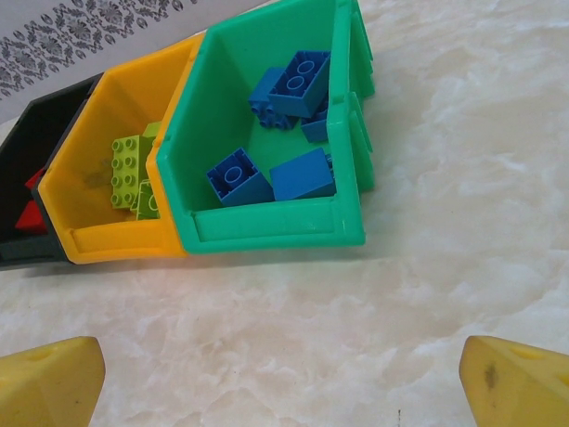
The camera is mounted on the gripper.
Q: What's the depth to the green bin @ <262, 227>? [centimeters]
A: 21.9 cm
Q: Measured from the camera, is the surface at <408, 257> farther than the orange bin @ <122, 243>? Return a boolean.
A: False
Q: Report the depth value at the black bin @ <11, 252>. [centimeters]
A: 33.1 cm
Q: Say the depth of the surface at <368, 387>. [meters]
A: 0.184 m
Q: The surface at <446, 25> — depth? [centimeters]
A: 29.9 cm
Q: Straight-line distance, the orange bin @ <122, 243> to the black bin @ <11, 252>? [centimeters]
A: 14.7 cm
